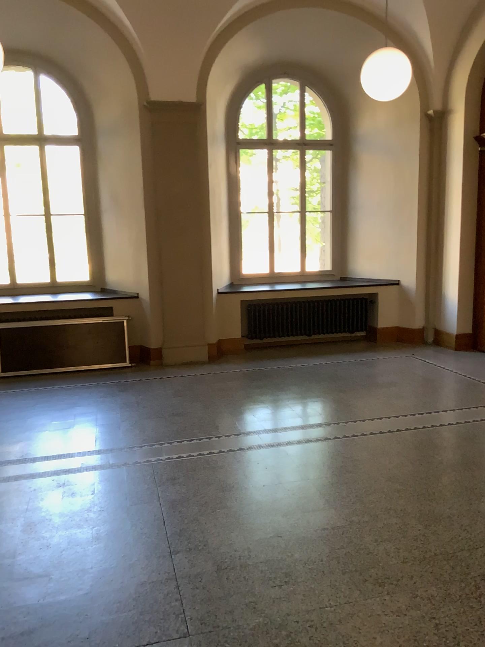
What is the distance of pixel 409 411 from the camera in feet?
15.9

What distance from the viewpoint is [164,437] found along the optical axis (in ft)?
14.6

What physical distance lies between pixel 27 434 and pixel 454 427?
11.6 feet

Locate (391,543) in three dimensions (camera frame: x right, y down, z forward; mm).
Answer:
(790, 1194, 2830)

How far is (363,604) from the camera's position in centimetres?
238

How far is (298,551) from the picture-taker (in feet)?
9.11

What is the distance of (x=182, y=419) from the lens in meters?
4.87

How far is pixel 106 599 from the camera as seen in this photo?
2449 mm

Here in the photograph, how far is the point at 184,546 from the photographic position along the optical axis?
9.36 ft

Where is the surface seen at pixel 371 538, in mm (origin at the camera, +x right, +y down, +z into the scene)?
(696, 1189, 2881)

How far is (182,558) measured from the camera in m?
2.74

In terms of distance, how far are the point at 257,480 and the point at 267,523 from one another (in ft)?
1.84

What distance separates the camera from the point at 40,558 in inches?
109

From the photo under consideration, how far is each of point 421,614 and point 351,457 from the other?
1.63 meters

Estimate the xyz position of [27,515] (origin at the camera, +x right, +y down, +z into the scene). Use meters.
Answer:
(-1.28, 1.19, 3.21)
